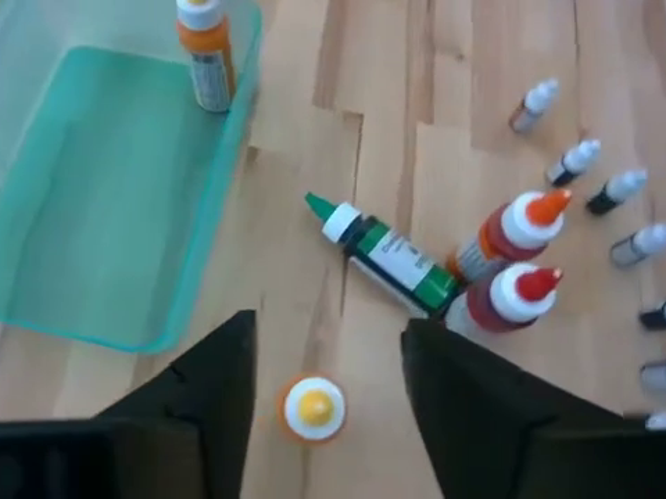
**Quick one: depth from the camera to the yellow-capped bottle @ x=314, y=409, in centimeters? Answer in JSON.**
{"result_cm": 19.5}

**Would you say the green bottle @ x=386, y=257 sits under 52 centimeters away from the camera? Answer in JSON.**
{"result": true}

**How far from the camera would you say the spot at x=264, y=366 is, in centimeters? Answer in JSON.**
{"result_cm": 29.3}

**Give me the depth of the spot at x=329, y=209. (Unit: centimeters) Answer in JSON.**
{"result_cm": 31.3}

